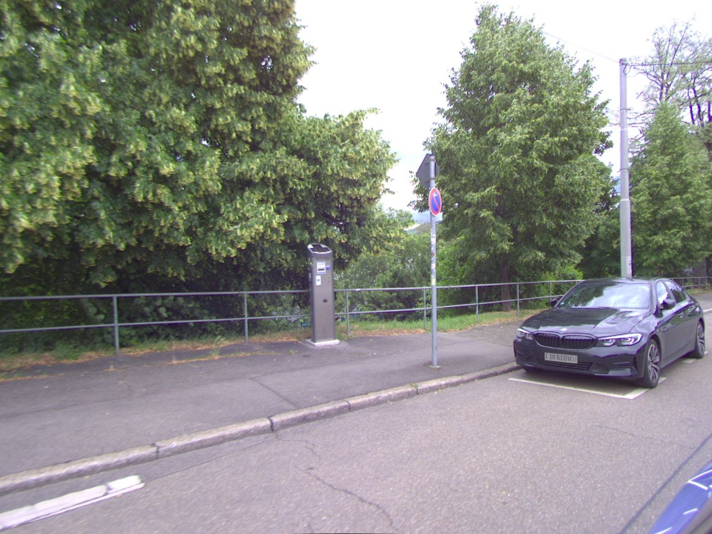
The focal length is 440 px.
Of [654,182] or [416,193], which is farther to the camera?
[654,182]

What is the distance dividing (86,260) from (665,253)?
24.6 m

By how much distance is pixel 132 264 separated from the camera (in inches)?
295

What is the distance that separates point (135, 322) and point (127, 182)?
2603mm

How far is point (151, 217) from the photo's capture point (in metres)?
6.55

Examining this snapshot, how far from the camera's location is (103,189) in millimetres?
6356

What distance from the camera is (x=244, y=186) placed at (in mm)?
7654

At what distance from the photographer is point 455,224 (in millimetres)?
13375

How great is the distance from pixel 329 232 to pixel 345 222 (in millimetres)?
854

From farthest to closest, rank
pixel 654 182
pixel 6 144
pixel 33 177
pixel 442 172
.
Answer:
1. pixel 654 182
2. pixel 442 172
3. pixel 6 144
4. pixel 33 177

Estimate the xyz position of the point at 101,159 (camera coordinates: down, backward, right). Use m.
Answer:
(-1.53, -6.43, -3.76)

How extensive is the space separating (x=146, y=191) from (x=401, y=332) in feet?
17.8

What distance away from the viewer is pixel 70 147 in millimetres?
5461

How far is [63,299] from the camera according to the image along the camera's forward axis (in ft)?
22.2

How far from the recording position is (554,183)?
490 inches

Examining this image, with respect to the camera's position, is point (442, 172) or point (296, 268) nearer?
point (296, 268)

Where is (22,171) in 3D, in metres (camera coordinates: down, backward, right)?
(-1.09, -5.14, -3.96)

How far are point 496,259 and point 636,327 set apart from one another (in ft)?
30.7

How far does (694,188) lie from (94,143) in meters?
26.0

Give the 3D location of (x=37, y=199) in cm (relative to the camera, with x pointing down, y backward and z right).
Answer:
(-77, -510, -373)

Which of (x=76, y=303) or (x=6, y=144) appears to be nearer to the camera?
(x=6, y=144)

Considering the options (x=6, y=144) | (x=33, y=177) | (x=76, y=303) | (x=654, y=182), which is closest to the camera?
(x=33, y=177)

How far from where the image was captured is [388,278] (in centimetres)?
2767
